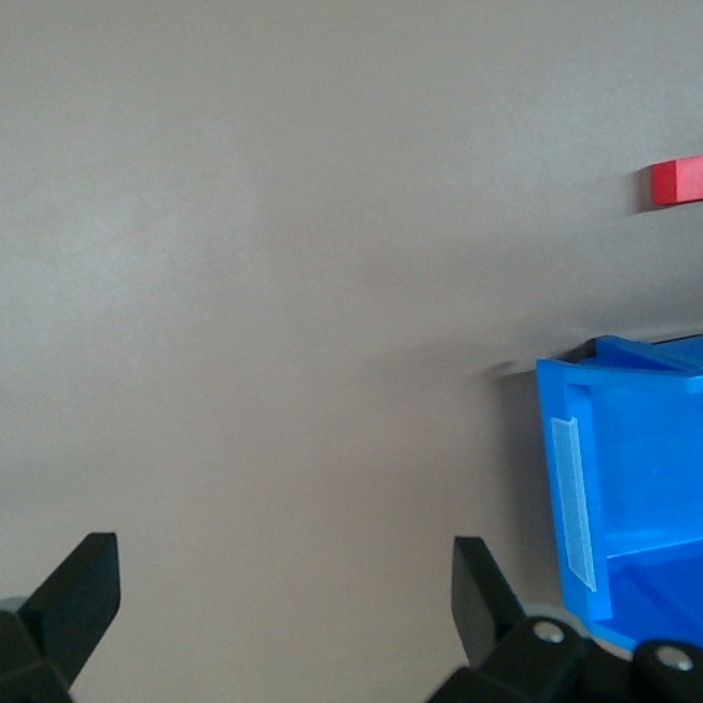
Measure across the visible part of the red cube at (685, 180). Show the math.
True size ≈ 3.6 cm
Edges: (681, 158), (689, 201)
Apparent size = √((689 − 681)² + (201 − 158)²) = 44 px
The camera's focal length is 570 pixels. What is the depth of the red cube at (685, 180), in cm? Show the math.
Distance from the camera = focal length × true size ÷ apparent size = 570 × 3.6 ÷ 44 = 46.6 cm
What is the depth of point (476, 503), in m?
0.55
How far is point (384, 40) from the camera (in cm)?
47.5
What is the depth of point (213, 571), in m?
0.56
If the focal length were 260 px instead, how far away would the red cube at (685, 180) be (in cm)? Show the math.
Distance from the camera = focal length × true size ÷ apparent size = 260 × 3.6 ÷ 44 = 21.3 cm
